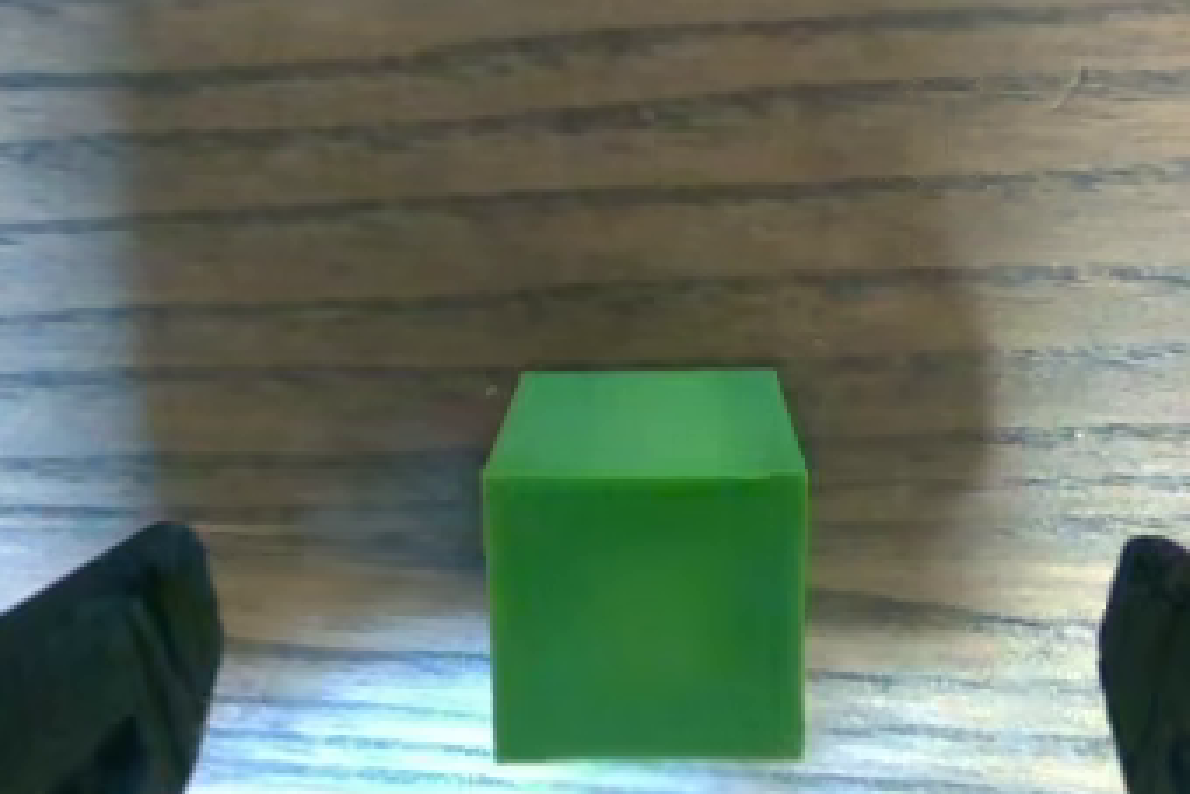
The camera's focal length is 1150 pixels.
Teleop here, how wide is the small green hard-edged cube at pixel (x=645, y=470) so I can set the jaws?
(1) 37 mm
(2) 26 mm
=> (2)
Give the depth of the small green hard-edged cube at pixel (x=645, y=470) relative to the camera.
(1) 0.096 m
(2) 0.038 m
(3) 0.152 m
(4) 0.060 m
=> (1)
